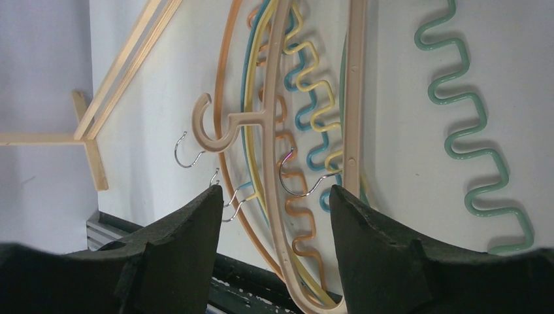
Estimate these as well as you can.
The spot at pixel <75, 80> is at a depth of 71.5 centimeters.
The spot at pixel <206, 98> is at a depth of 36.1 centimeters.
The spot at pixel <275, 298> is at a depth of 36.8 centimeters.
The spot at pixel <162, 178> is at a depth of 51.3 centimeters.
